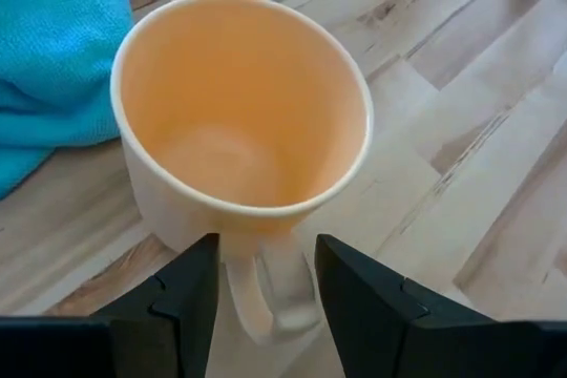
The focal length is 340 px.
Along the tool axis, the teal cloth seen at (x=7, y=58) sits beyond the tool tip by 5.8 cm.
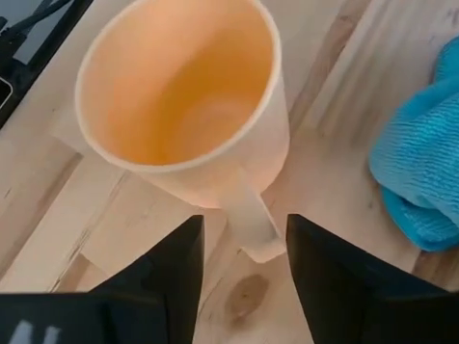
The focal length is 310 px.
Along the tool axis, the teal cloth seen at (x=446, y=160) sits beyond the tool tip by 2.8 cm.
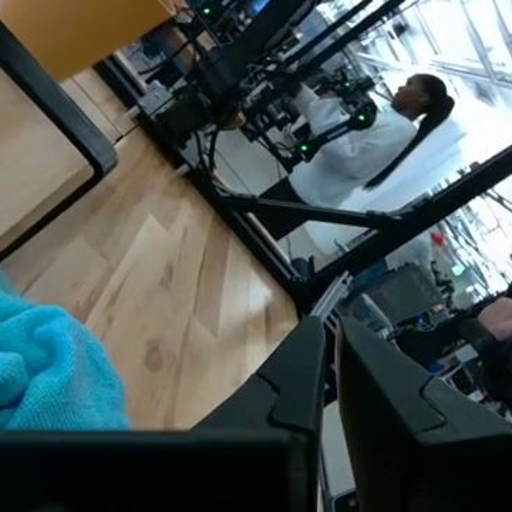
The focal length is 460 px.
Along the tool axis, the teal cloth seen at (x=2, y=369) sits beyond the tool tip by 7.0 cm.
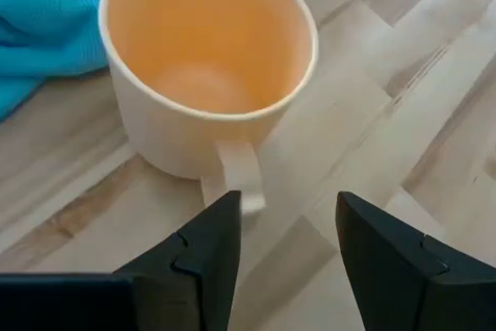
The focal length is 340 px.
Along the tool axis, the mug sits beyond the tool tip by 8.2 cm.
